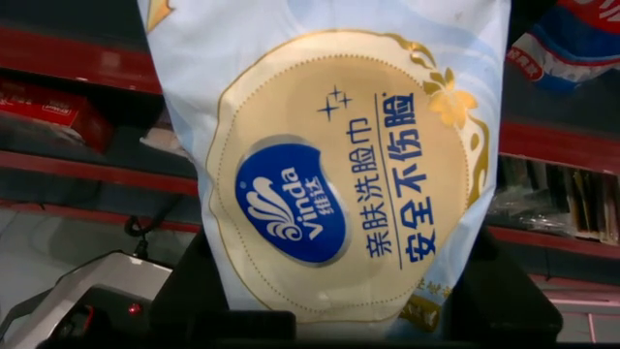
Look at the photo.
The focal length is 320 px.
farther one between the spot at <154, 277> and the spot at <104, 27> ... spot at <154, 277>
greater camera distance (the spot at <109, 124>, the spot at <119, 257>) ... spot at <119, 257>
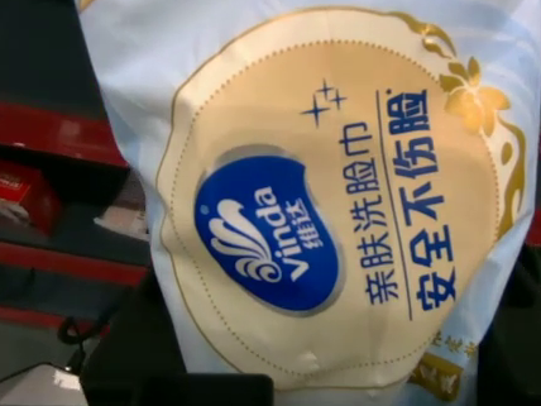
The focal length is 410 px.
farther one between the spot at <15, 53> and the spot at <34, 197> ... spot at <34, 197>
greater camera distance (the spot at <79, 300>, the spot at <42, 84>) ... spot at <79, 300>
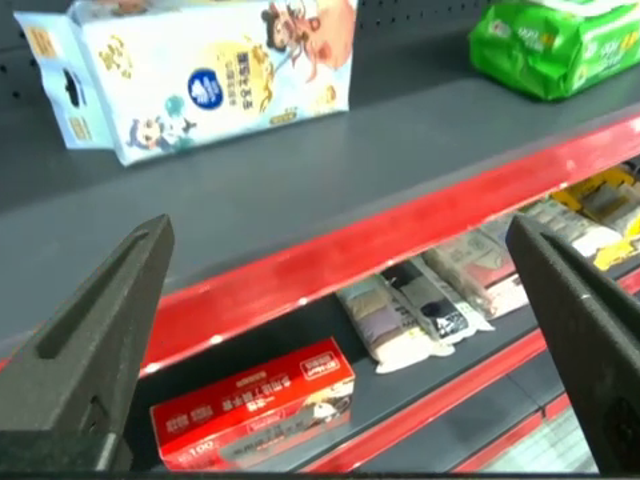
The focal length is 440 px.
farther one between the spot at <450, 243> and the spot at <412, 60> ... spot at <450, 243>
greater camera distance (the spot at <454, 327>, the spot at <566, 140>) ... spot at <454, 327>
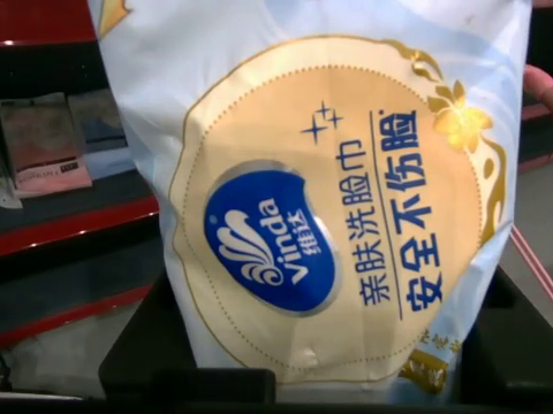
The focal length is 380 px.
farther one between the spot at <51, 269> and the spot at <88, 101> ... spot at <51, 269>
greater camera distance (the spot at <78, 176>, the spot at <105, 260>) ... spot at <105, 260>
